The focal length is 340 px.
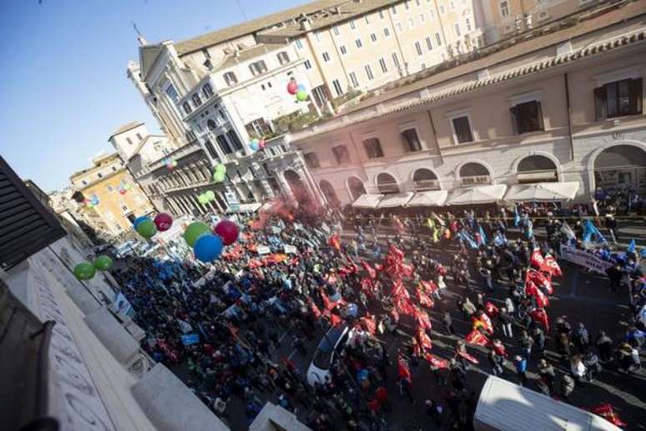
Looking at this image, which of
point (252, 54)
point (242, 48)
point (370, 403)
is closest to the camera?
point (370, 403)

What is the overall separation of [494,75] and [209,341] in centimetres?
1994

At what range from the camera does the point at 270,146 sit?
3197 centimetres

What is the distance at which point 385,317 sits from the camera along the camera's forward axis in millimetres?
14359

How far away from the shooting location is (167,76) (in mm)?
40688

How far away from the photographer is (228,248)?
2877 cm

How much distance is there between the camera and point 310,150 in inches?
1141

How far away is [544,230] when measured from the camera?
17609 mm

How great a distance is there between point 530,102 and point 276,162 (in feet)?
71.0

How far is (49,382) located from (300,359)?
49.4 feet

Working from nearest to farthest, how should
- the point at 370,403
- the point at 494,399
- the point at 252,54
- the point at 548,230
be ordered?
the point at 494,399, the point at 370,403, the point at 548,230, the point at 252,54

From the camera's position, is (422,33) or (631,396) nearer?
(631,396)

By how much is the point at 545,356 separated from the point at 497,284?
4193mm

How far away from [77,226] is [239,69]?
125 feet

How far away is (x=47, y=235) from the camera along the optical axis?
25.6ft

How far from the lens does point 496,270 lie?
48.5 ft

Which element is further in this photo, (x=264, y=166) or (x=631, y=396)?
(x=264, y=166)

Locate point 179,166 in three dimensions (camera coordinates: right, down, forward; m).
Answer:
(-21.00, -7.16, 49.34)

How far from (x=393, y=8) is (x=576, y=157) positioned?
1486 inches

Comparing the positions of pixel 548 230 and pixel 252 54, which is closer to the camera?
pixel 548 230

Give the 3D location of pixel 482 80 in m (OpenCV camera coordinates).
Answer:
(8.17, -6.89, 17.19)

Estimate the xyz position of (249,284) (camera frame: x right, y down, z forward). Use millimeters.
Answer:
(-4602, 4339, 21188)

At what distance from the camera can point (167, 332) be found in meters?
20.0
